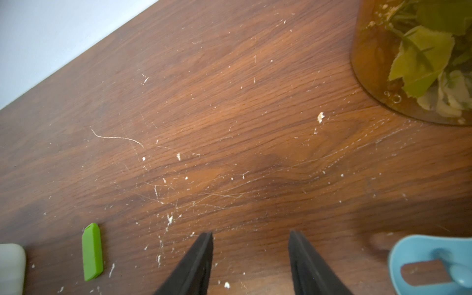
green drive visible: Y
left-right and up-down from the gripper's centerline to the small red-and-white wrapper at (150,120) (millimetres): not in the image
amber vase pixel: (408,64)
